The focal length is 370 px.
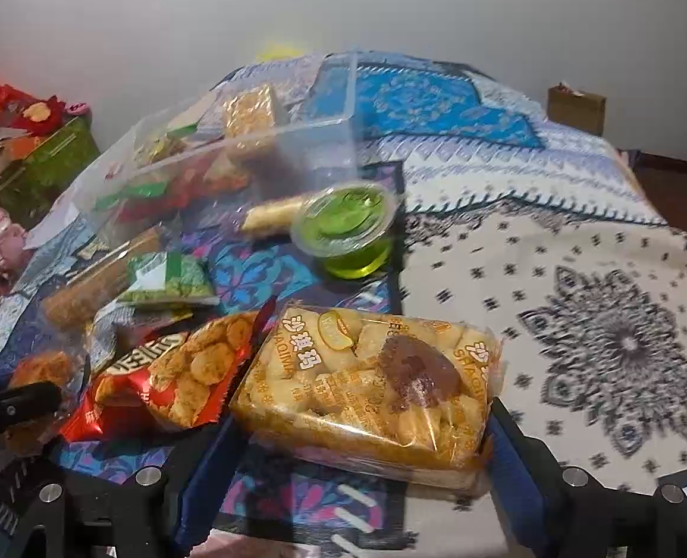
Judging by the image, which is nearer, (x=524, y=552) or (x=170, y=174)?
(x=524, y=552)

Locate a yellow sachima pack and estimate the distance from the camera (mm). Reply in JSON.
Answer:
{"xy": [369, 386], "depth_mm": 100}

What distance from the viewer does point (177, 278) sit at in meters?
0.192

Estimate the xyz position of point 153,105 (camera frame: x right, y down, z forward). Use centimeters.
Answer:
(-85.4, -79.4, 136.3)

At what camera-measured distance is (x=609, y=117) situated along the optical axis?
47.32 inches

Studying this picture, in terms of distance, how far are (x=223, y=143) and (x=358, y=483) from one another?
0.223 metres

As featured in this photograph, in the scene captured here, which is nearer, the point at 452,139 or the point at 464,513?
the point at 464,513

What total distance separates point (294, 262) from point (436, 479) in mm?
161

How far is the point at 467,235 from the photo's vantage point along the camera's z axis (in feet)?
0.705

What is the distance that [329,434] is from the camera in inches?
3.71

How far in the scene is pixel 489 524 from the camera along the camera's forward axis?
0.093m

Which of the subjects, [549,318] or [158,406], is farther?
[549,318]

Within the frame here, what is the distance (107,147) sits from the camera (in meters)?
1.497

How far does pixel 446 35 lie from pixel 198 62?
3.182 ft

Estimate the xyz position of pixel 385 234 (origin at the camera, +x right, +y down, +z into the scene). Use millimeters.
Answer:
(21, -23, 185)

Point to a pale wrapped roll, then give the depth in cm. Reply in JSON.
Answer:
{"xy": [274, 213], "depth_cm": 23.2}

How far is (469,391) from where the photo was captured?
9.6 centimetres

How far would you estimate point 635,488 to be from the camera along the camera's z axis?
0.272 feet

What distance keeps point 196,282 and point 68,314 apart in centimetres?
12.0
